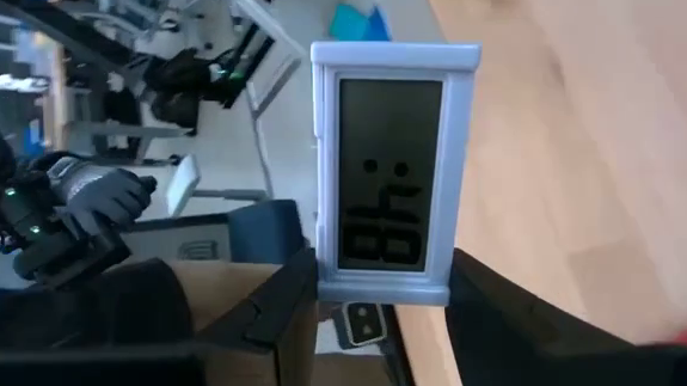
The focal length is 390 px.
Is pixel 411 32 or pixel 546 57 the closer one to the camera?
pixel 546 57

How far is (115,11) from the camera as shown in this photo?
2.702 meters

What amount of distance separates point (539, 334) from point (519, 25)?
0.294 m

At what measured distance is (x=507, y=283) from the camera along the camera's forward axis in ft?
0.266

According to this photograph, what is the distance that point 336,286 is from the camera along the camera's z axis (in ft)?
0.300

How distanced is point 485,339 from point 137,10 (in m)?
3.317

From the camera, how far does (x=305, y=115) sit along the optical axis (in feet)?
6.718

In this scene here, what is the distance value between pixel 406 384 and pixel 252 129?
2333 millimetres

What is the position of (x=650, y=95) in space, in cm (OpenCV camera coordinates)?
(18.4, -5.9, 22.9)

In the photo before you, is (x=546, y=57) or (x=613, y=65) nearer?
(x=613, y=65)

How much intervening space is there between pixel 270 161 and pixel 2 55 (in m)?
3.089

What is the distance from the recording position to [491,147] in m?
0.313

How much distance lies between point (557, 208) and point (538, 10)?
145 millimetres

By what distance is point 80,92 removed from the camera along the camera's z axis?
3142 millimetres

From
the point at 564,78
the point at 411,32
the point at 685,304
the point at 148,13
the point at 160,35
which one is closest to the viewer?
the point at 685,304

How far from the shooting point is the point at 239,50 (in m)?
0.650

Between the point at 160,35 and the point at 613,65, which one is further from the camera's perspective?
the point at 160,35

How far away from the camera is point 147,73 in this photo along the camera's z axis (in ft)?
1.915

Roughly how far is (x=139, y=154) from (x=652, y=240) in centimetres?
379.7

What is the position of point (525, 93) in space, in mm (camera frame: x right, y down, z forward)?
(136, -74, 290)

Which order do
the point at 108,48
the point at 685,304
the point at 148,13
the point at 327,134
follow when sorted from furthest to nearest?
the point at 148,13 → the point at 108,48 → the point at 685,304 → the point at 327,134

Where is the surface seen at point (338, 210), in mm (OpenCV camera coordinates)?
(-1, 4, 90)

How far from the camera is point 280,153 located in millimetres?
2251
